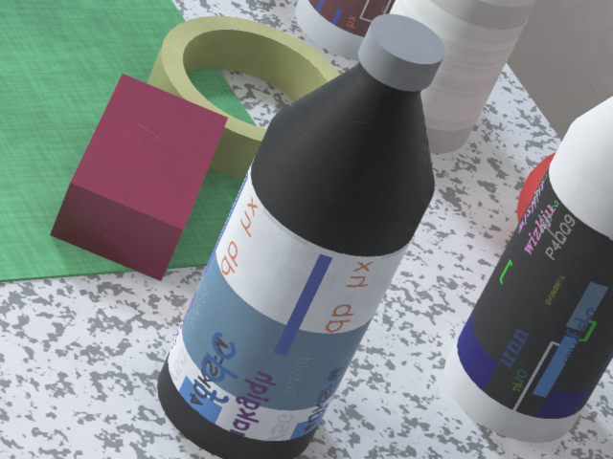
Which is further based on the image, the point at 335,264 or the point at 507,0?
the point at 507,0

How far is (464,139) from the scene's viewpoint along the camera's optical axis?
50.35 inches

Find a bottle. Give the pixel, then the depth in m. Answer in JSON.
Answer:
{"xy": [306, 253], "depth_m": 0.982}

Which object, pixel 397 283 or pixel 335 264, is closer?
pixel 335 264

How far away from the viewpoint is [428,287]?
1186mm

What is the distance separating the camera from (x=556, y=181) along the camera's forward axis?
106.6 cm

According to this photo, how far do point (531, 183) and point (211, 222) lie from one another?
0.517 feet

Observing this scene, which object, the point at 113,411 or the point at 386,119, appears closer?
the point at 386,119

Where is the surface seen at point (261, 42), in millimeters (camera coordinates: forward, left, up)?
(1252, 22, 91)

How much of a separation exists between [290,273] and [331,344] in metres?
0.041

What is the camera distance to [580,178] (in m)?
1.051

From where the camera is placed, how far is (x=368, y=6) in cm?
128.9

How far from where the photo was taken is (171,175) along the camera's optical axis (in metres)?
1.127

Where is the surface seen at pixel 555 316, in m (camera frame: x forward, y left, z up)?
(1.082, -0.104, -0.037)

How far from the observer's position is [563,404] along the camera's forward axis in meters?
1.114

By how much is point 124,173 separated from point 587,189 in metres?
0.204

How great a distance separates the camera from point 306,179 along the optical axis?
0.969 m

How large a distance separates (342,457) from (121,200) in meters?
0.145
